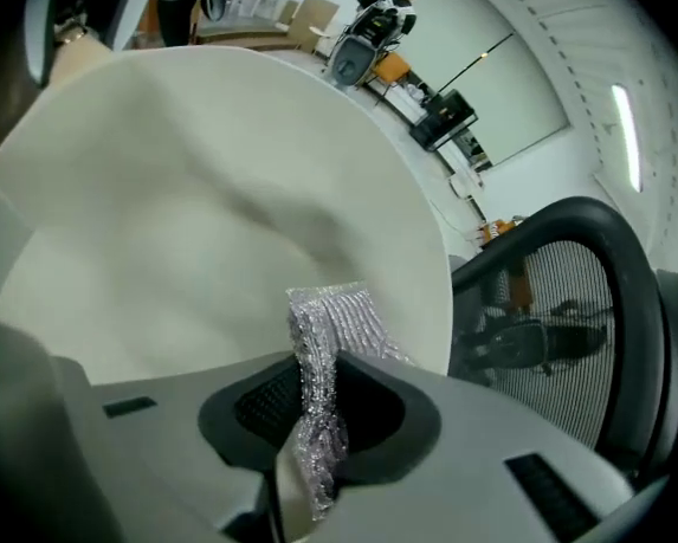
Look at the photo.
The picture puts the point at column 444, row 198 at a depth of 2.5 m.
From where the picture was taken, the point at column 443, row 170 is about 2.8 m away.
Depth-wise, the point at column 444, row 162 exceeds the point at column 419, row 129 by 0.5 m.
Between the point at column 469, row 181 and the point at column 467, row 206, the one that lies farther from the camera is the point at column 467, row 206.
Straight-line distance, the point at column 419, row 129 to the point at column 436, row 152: 0.6 m.
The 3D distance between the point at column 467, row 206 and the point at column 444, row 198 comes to 1.1 m.
